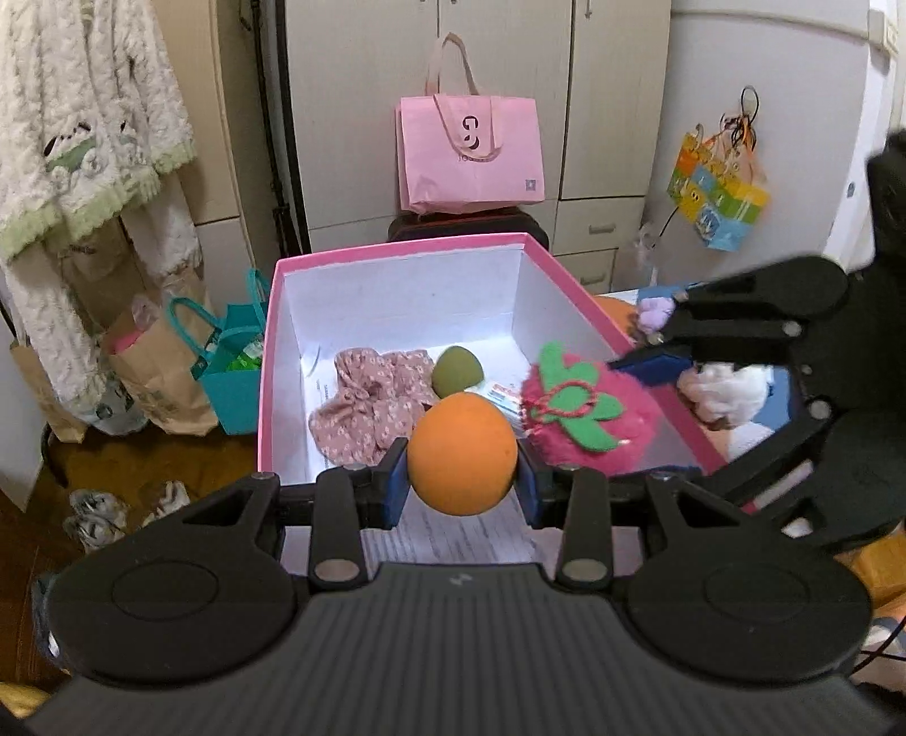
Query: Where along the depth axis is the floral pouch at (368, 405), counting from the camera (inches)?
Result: approx. 11.4in
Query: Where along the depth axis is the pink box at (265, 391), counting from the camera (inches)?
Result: approx. 7.7in
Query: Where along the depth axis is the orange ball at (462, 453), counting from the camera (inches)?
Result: approx. 5.2in
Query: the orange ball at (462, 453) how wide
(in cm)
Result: approx. 4.0cm
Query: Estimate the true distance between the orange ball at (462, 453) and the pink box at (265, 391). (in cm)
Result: approx. 11.7cm
